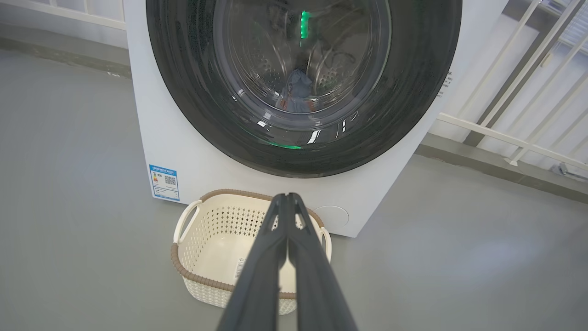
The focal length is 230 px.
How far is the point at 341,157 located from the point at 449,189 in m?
0.88

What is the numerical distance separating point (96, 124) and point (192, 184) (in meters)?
0.49

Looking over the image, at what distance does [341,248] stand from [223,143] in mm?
421

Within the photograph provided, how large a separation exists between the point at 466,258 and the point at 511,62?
1.02 metres

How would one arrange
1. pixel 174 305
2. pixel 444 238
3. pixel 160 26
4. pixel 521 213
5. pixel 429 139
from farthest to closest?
1. pixel 429 139
2. pixel 521 213
3. pixel 444 238
4. pixel 174 305
5. pixel 160 26

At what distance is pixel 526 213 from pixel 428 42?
1.24m

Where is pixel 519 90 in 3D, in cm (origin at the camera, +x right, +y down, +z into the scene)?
(114.2, -34.7, 106.8)

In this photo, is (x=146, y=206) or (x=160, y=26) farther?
(x=146, y=206)

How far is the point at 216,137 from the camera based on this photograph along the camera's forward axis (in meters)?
0.42

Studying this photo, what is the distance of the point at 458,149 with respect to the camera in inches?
50.17

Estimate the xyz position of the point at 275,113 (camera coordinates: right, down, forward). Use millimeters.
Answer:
(-33, -93, 451)

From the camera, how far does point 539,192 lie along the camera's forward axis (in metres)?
1.25

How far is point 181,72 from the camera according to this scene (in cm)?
35.7

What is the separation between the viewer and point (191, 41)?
1.125 feet

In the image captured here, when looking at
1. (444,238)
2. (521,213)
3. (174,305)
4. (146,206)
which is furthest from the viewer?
(521,213)

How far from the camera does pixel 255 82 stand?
1.398 feet

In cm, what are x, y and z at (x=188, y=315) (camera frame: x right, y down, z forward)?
(-19.4, 29.1, 41.2)

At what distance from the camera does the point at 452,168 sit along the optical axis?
1.22 m

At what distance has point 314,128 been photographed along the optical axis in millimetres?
448

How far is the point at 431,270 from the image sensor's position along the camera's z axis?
0.62m

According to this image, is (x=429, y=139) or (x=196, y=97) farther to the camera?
(x=429, y=139)

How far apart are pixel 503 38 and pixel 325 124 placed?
47.34 inches

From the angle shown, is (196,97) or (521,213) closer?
(196,97)
